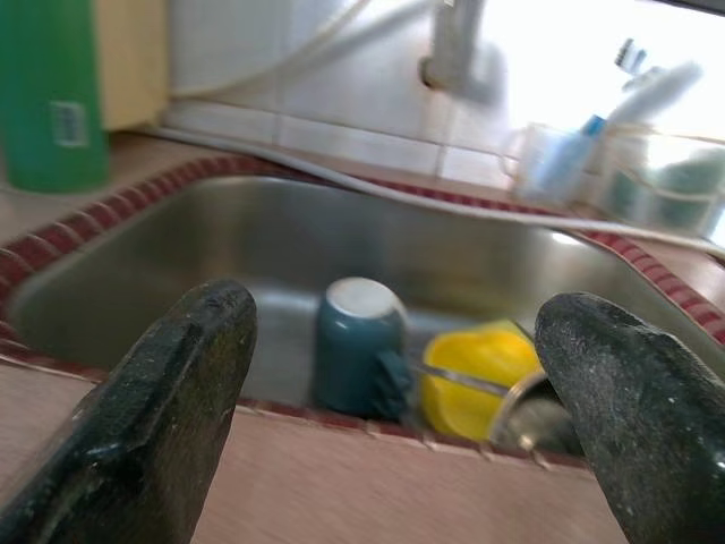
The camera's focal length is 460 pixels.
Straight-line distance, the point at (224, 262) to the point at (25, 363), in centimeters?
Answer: 28
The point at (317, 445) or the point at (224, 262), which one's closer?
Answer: point at (317, 445)
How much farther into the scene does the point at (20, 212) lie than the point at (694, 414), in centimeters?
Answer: 20
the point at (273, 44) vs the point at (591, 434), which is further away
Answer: point at (273, 44)
